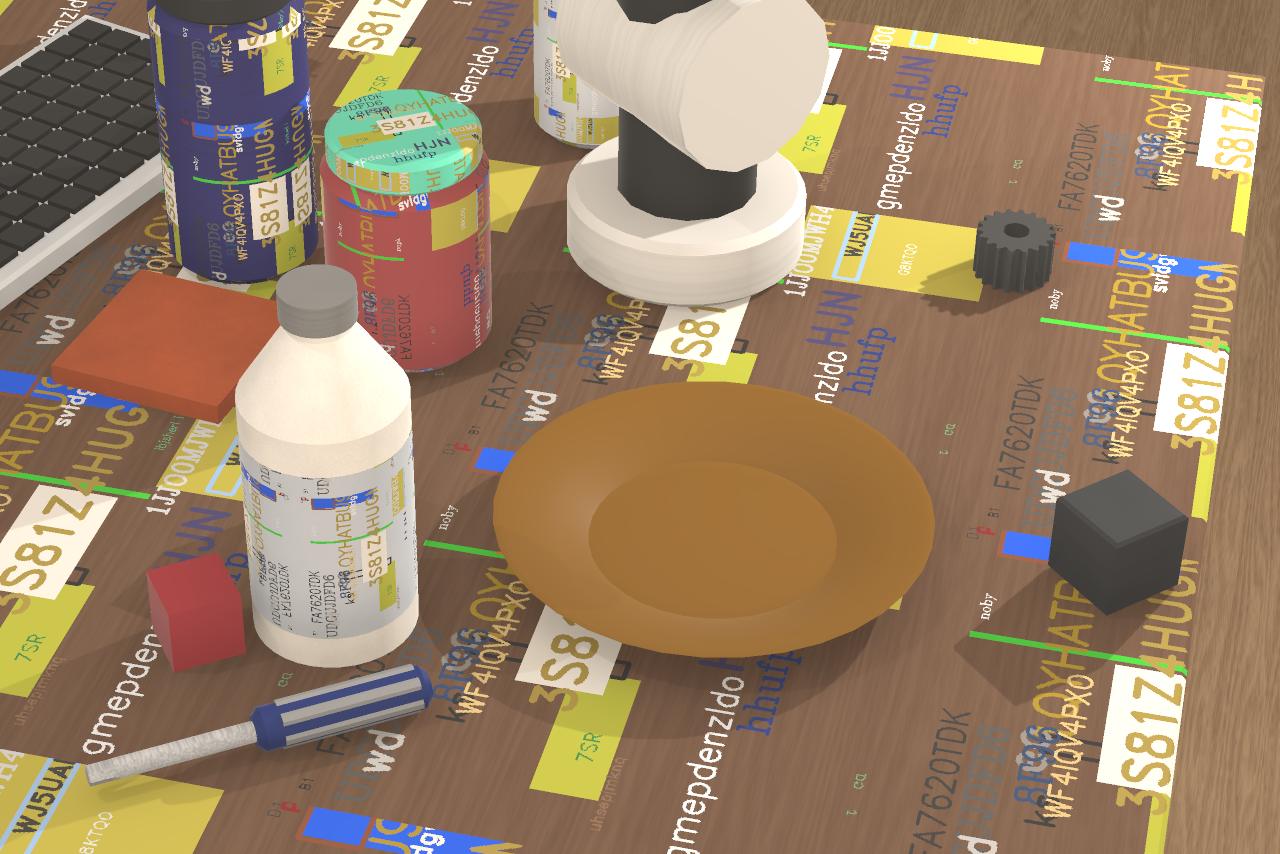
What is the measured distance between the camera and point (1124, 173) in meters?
1.450

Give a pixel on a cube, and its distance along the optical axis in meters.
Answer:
[196,612], 1.128 meters

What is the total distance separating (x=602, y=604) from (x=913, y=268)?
300 millimetres

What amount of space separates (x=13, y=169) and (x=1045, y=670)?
574mm

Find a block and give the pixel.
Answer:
(1117, 541)

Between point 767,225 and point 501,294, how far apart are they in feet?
0.422

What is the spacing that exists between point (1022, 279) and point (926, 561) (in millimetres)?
230

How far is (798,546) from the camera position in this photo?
3.948 feet

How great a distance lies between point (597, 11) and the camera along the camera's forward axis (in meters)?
1.307

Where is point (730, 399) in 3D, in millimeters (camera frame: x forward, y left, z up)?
(1265, -40, 12)

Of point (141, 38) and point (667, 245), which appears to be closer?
point (667, 245)

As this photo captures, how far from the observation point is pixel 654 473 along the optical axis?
4.072 feet

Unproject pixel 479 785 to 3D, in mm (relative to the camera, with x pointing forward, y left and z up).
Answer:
(1093, 61, -135)

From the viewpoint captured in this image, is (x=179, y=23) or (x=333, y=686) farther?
(x=179, y=23)

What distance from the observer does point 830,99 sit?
1.503 meters

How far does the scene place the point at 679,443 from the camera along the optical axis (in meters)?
1.252

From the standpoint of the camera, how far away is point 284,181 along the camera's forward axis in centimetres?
132.8

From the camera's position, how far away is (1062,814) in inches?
42.73

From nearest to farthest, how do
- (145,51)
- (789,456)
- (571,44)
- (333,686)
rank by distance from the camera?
(333,686)
(789,456)
(571,44)
(145,51)
